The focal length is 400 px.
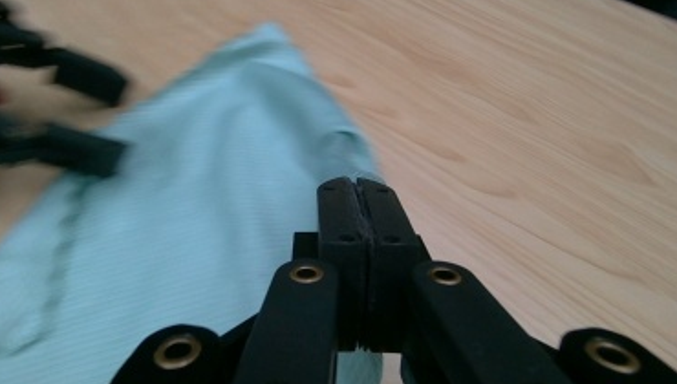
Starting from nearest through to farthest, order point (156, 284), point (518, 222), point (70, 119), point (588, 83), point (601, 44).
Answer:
1. point (156, 284)
2. point (518, 222)
3. point (70, 119)
4. point (588, 83)
5. point (601, 44)

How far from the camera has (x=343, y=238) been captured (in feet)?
0.28

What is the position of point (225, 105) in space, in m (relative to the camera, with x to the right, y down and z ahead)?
(-0.070, -0.054, 0.244)

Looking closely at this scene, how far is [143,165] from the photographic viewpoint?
0.21 meters

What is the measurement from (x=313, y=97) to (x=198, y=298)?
13.3 cm

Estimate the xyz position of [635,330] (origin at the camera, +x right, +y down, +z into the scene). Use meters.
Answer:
(0.125, 0.058, 0.171)

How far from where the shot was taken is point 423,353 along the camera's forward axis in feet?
0.23

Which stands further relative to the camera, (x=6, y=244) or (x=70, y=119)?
(x=70, y=119)

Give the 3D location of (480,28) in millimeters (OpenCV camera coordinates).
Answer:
(106, -123, 304)

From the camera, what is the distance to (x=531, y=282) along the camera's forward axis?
0.596 ft

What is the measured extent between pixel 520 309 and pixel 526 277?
17 mm

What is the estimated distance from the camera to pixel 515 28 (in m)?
0.31

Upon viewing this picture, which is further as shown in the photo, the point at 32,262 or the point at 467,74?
the point at 467,74

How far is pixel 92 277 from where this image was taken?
173 millimetres

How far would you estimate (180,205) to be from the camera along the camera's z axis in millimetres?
198

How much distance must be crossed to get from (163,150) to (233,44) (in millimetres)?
89

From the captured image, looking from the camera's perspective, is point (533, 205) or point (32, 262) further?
point (533, 205)

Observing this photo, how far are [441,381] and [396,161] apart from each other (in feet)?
0.54

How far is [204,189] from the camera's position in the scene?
0.20 metres

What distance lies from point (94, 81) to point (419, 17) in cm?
23.3

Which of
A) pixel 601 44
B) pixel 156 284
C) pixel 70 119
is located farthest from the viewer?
pixel 601 44

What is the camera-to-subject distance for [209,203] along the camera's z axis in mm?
200

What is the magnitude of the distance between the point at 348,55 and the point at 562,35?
16.2cm
